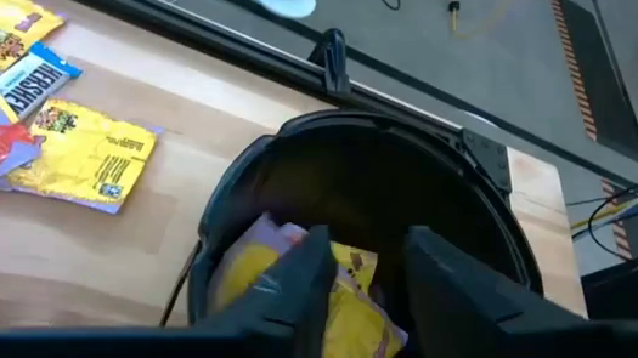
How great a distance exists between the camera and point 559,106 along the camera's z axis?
220.4 centimetres

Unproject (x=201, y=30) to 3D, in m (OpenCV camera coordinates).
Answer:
(-0.101, -0.128, 0.345)

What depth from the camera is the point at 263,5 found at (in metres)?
1.626

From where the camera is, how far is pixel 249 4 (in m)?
1.615

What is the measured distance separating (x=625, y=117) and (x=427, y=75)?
5.267 feet

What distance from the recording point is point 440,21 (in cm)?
211.4

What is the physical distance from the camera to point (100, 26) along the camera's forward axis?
1.074 ft

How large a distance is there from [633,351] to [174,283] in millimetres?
264

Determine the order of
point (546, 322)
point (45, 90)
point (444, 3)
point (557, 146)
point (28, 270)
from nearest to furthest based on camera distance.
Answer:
point (546, 322) → point (28, 270) → point (45, 90) → point (557, 146) → point (444, 3)

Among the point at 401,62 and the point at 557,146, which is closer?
the point at 401,62

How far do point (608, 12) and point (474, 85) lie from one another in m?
2.208

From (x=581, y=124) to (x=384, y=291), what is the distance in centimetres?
245.0

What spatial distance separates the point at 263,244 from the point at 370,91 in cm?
21.0

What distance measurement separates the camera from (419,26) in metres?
2.024

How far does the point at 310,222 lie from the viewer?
0.288 m

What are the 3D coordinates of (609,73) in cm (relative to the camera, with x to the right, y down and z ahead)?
(203.9, -74.2, 264.3)

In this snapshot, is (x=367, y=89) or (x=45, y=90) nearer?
(x=45, y=90)

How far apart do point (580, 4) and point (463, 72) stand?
6.144 feet

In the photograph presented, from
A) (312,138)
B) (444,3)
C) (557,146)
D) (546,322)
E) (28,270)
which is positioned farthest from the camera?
(444,3)

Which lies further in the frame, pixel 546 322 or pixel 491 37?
pixel 491 37

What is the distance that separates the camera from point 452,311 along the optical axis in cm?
7.4

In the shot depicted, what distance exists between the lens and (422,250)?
0.089 m

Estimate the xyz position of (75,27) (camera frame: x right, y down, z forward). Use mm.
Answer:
(-192, -120, 319)
